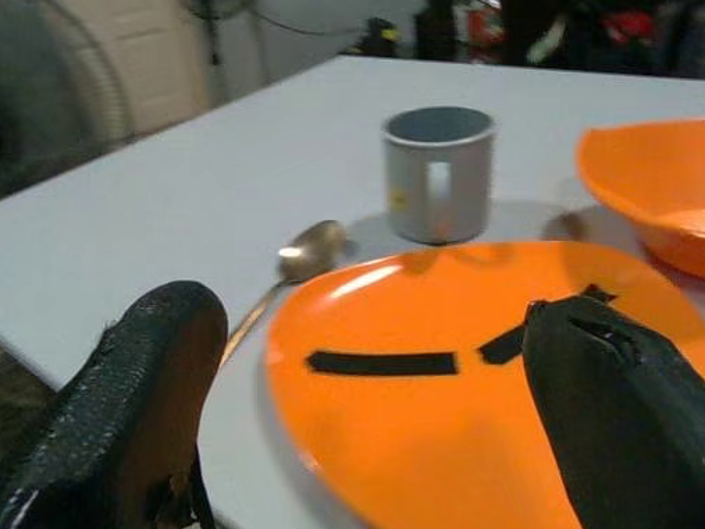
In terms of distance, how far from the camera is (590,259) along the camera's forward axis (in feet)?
1.173

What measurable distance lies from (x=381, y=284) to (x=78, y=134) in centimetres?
69.2

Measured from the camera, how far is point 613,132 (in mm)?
417

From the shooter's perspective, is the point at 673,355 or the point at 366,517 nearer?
the point at 673,355

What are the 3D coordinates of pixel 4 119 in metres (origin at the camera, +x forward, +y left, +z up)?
(0.798, 0.501, 0.210)

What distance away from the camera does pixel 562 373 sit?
8.8 cm

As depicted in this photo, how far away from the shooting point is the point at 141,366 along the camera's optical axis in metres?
0.068

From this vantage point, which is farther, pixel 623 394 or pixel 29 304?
pixel 29 304

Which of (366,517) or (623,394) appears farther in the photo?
(366,517)

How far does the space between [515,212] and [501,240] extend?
42 mm

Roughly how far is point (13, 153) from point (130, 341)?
2.922ft

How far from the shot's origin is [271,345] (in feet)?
1.019

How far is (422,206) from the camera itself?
1.291 ft

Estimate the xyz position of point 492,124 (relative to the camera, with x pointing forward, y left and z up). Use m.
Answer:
(0.391, -0.095, 0.095)

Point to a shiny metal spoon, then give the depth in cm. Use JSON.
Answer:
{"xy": [295, 261], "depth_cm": 38.8}

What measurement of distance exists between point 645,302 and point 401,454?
16.7cm

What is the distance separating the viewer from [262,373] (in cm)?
31.7

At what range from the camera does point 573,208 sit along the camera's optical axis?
1.446 feet
